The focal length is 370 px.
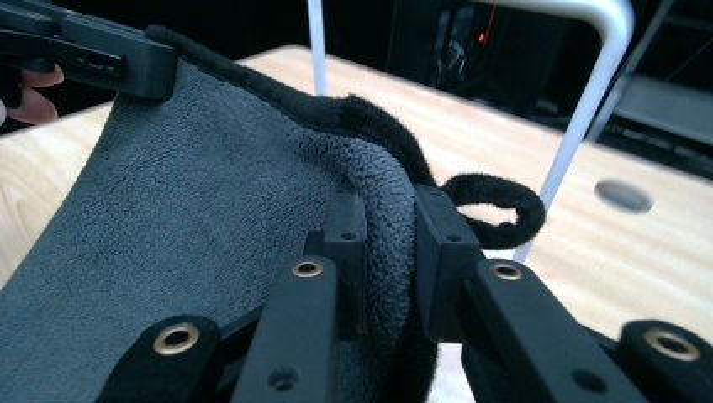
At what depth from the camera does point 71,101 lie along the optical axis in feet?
3.353

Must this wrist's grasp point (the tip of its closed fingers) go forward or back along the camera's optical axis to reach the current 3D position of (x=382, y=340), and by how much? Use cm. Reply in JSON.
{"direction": "back", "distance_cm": 3.0}

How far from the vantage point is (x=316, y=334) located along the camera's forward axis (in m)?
0.053

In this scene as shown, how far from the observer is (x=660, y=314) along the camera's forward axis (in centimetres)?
25.3

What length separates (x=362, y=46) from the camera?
4.828ft

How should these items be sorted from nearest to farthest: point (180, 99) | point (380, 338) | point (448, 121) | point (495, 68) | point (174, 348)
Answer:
1. point (174, 348)
2. point (380, 338)
3. point (180, 99)
4. point (448, 121)
5. point (495, 68)

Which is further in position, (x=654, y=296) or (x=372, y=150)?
(x=654, y=296)

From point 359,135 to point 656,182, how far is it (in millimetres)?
414

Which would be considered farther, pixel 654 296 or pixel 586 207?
pixel 586 207

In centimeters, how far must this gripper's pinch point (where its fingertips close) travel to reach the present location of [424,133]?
33.9

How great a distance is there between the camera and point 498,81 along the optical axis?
1829 millimetres

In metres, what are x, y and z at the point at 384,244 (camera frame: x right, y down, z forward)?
(0.007, 0.010, 0.087)

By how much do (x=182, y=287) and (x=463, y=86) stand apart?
196.1 centimetres

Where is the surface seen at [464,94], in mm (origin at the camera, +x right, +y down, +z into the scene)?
(571, -557, 1910)

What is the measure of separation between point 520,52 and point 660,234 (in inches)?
59.91

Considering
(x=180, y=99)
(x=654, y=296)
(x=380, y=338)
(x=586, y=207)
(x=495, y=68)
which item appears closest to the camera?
(x=380, y=338)

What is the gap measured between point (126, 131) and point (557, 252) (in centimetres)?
30.5

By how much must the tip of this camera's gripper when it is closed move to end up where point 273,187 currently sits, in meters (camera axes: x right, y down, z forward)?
(-0.035, -0.011, 0.006)

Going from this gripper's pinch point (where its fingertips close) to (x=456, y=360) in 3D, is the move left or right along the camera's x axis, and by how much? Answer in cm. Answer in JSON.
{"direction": "right", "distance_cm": 5.3}

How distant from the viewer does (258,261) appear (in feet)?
0.360

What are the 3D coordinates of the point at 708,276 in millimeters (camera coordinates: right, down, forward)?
(273, 58, 281)

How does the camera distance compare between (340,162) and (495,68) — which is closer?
(340,162)

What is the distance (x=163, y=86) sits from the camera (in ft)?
0.523

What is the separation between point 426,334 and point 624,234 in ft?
1.054

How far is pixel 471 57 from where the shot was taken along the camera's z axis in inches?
72.32

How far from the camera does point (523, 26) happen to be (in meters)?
1.583

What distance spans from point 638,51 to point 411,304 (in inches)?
62.69
